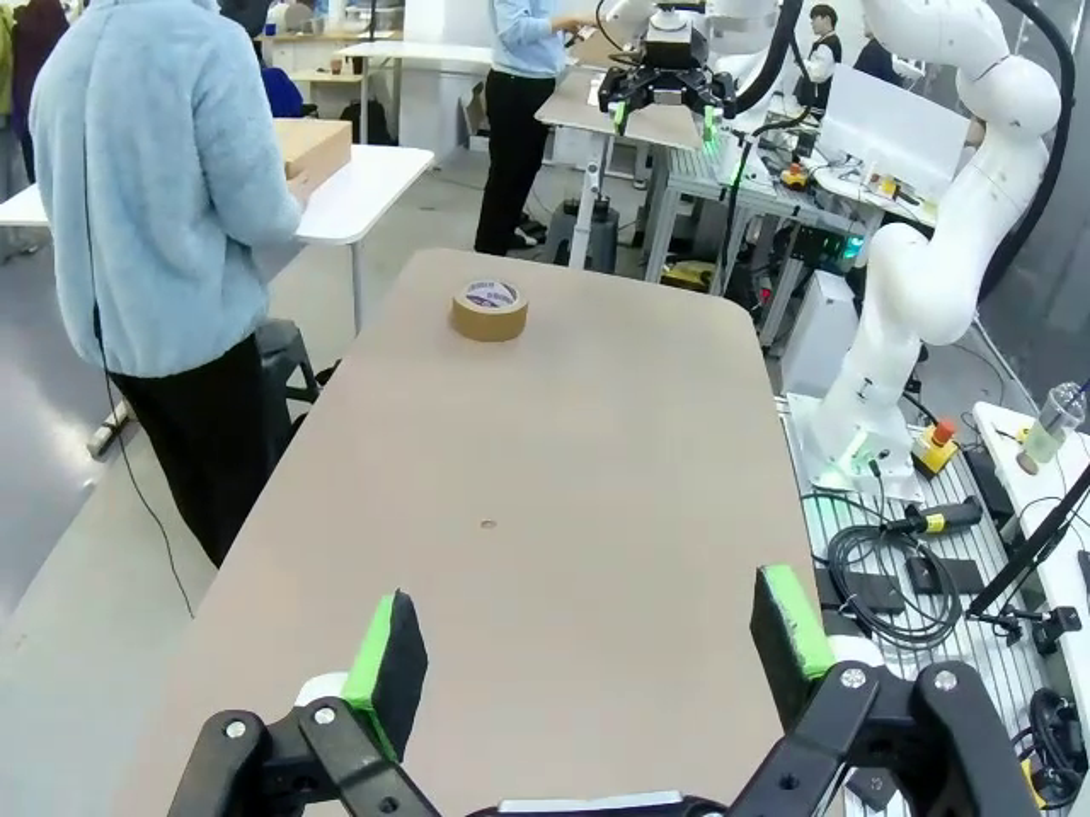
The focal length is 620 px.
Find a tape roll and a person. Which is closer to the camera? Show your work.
Tape roll: pixel (487, 310), depth ≈ 83.6 cm
Person: pixel (160, 186), depth ≈ 63.6 cm
Compare the depths: 63.6 < 83.6
Closer to the camera: person
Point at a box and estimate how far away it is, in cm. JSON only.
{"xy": [314, 147], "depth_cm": 120.1}
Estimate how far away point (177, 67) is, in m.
0.564
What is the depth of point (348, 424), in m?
0.698
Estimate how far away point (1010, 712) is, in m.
0.628
